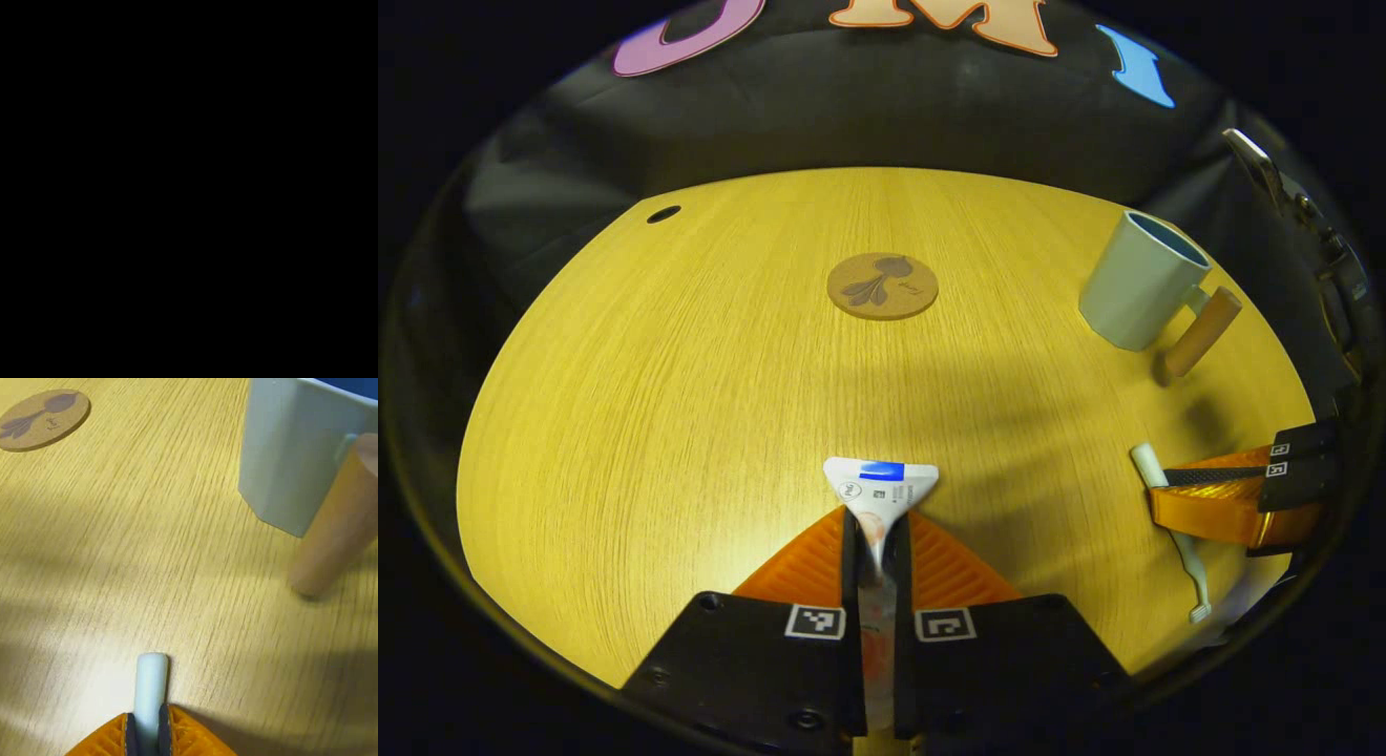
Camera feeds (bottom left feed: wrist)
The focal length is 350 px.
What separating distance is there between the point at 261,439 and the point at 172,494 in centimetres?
7.1

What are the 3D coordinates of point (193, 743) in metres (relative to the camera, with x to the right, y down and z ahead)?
(0.004, 0.073, 0.109)

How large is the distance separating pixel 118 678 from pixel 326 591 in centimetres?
11.5

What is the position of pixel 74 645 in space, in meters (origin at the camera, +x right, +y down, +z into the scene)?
(-0.056, 0.044, 0.155)

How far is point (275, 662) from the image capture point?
0.494ft

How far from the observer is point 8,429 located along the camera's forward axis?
0.738 feet

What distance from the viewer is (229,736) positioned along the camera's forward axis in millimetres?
136

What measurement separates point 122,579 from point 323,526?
10.4 centimetres

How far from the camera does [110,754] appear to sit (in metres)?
0.100

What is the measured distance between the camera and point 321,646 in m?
0.153

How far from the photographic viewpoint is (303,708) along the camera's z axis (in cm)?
14.0

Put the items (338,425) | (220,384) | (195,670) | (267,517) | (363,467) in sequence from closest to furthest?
(363,467) → (338,425) → (195,670) → (267,517) → (220,384)

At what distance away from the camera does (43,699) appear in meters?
0.143

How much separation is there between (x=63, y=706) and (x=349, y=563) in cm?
14.5

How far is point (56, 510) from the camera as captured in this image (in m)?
0.190

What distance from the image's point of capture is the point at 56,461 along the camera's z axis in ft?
0.684

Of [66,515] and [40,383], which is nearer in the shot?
[66,515]

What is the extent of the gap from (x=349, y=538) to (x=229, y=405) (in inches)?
7.23

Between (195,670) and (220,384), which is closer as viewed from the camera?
(195,670)

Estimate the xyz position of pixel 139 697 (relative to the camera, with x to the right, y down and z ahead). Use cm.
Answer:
(-2.0, 6.6, 13.8)

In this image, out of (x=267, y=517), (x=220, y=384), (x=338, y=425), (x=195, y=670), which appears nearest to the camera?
(x=338, y=425)

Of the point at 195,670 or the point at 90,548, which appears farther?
the point at 90,548

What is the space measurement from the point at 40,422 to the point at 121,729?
247mm
